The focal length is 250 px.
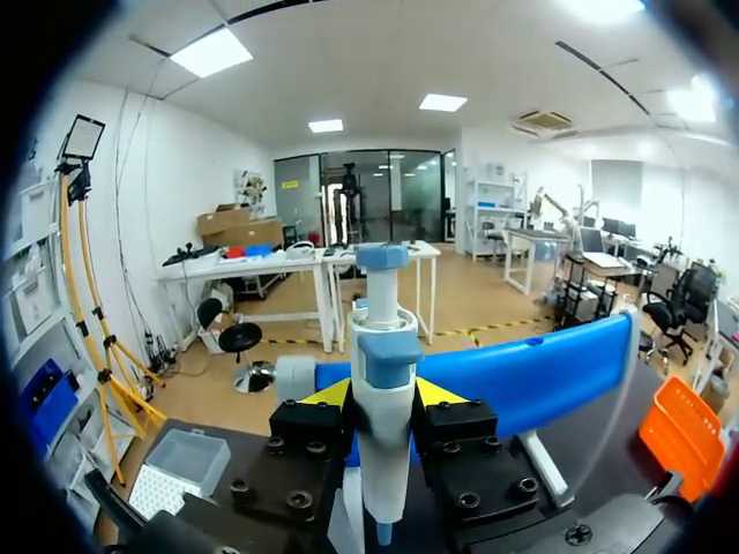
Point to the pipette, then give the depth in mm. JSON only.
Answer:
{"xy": [383, 392], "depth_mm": 86}

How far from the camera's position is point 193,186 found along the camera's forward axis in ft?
7.096

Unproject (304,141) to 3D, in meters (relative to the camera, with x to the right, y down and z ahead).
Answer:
(-1.738, -3.312, 4.571)

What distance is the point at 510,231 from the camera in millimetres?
2826

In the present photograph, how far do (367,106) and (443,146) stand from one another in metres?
2.574

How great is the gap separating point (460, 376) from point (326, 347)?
1833mm

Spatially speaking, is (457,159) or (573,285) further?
(457,159)

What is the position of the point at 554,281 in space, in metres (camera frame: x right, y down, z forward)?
(2.145, -0.102, 2.503)

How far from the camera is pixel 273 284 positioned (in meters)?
3.381

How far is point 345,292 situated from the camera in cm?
301.2

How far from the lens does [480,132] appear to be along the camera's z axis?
3.700m

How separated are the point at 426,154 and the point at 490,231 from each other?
8.503 ft

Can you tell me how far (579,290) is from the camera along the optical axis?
1.488 m

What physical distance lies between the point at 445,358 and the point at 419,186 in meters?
5.864

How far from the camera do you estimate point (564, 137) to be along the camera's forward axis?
9.134 ft

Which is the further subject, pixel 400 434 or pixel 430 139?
pixel 430 139

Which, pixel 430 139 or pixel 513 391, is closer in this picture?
pixel 513 391

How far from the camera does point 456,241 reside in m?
4.843
